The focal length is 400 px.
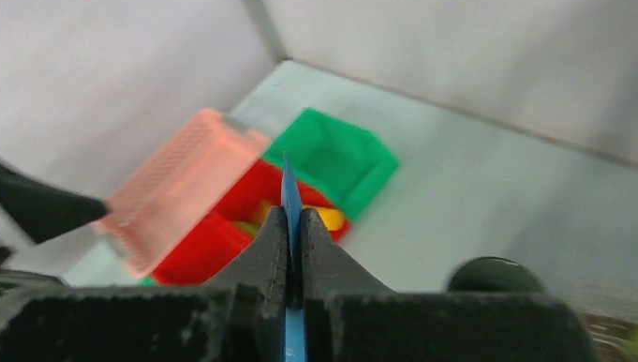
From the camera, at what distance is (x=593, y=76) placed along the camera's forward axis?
0.488 meters

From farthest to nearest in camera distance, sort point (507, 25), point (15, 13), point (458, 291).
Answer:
point (15, 13) → point (507, 25) → point (458, 291)

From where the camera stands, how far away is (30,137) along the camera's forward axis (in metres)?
0.646

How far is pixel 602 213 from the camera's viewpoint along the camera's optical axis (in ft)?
1.662

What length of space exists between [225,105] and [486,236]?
0.623m

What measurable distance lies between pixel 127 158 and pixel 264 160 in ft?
1.110

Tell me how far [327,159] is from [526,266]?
1.107 feet

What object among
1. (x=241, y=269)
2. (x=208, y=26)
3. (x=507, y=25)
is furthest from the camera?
(x=208, y=26)

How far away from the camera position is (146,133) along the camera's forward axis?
79.9 centimetres

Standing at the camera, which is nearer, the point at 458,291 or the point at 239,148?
the point at 458,291

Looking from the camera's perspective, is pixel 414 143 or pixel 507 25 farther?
pixel 414 143

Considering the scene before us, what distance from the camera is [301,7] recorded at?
759 mm

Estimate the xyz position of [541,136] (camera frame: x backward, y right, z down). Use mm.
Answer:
(-597, 322, -65)

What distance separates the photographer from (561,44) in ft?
1.589

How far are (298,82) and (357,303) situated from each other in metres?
0.852

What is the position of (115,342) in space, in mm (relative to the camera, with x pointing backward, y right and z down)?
(-32, -16, 13)

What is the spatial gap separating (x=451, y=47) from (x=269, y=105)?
1.276 feet

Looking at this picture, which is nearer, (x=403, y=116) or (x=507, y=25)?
(x=507, y=25)

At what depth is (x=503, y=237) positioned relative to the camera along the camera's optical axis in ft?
1.729

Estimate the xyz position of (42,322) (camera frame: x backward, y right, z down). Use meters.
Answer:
(-0.032, -0.023, 0.012)

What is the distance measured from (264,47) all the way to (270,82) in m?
0.097

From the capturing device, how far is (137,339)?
3.2 cm

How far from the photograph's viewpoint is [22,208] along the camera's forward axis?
0.316 meters
